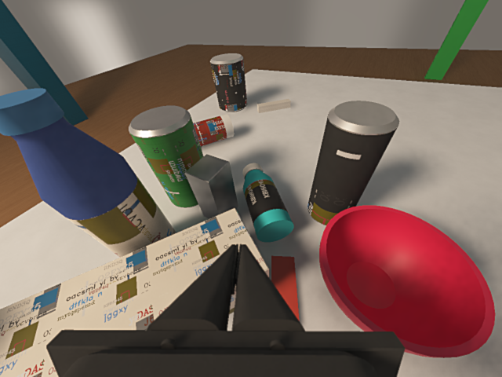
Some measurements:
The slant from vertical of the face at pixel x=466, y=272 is 3 degrees.
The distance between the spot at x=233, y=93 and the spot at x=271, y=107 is 3.7 inches.
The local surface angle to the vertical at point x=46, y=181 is 23 degrees.
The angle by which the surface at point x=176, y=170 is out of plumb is 0 degrees.
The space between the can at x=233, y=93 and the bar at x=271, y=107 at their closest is 1.3 inches.
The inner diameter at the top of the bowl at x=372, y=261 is 4.0 inches.
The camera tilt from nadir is 44 degrees.
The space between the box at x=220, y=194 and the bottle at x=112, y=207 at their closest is 1.6 inches.
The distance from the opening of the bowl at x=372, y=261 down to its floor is 2.0 inches.
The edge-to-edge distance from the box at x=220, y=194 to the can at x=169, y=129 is 0.5 inches.
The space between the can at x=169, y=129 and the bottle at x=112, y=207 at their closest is 1.4 inches.
